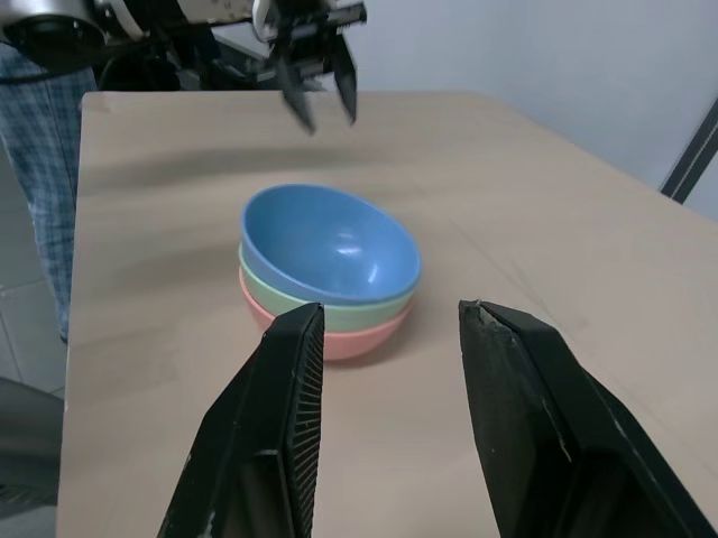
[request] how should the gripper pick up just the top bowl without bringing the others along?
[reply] pinch it gently by its raised rim and lift slowly so the ones underneath stay put.
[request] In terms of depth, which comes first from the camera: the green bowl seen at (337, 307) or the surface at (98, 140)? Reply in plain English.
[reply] The green bowl seen at (337, 307), it seems.
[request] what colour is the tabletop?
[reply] light beige
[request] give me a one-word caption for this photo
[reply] bowls
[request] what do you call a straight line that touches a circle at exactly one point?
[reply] it's called a tangent.
